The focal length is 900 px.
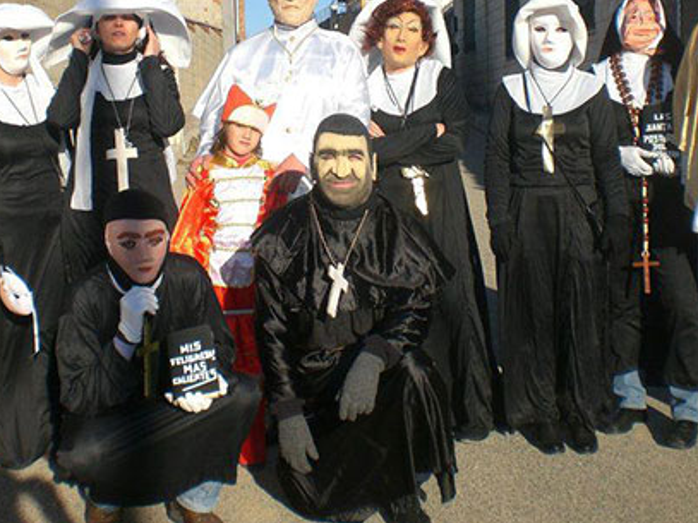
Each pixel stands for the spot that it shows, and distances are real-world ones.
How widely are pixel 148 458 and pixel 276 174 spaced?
1426 mm

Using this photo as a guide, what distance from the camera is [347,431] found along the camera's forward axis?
11.0ft

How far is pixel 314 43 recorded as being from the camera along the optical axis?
4218 millimetres

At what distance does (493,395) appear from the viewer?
425 centimetres

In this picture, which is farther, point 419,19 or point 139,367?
point 419,19

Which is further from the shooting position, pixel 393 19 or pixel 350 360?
pixel 393 19

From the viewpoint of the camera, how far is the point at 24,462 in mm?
3870

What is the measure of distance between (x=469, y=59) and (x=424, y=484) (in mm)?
19545

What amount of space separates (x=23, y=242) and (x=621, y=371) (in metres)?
2.76

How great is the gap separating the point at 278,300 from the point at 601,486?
4.79 feet

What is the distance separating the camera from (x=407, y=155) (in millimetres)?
4106

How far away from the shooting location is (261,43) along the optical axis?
4301mm

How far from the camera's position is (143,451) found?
120 inches

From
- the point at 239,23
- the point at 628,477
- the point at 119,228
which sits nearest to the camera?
the point at 119,228

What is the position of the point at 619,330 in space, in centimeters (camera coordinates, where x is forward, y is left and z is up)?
(423, -126, -31)

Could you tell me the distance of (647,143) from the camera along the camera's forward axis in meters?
4.15

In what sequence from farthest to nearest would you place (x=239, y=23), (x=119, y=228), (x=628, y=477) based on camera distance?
1. (x=239, y=23)
2. (x=628, y=477)
3. (x=119, y=228)

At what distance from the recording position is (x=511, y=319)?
13.5 ft

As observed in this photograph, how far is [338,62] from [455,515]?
2073mm

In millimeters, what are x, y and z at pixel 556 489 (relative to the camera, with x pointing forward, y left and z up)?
(3600, -811, -889)

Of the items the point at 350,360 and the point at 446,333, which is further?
the point at 446,333

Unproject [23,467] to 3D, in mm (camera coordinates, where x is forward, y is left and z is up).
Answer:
(3875, 1404, -885)

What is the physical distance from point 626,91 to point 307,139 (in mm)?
1507
